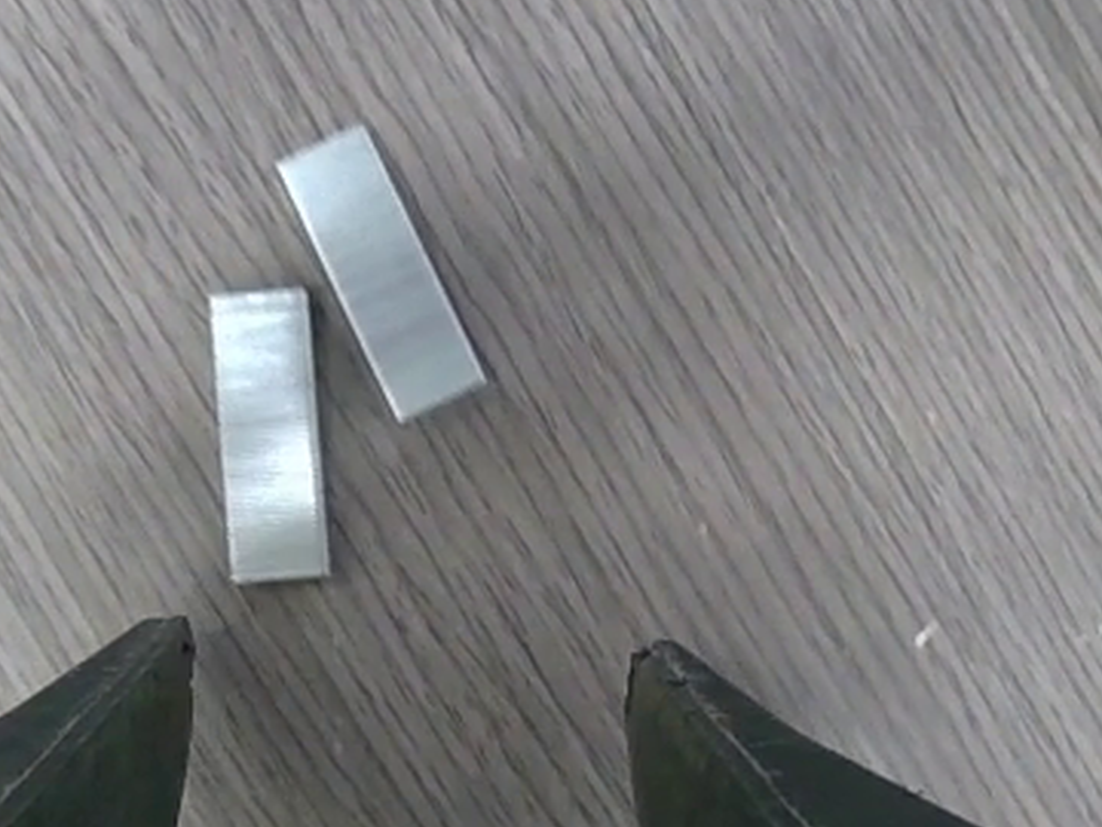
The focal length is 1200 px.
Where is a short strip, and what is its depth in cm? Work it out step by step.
Location: (378, 268)
Edge pixels: (321, 145), (443, 403)
Size in the image = √((443 - 321)² + (403 - 145)²) = 285 px
Actual size ≈ 3.6 cm
Depth = focal length · actual size / size in the image = 1200 · 3.6 / 285 = 15.2 cm
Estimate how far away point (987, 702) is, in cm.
15.8
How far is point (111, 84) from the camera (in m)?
0.15
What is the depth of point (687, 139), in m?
0.16
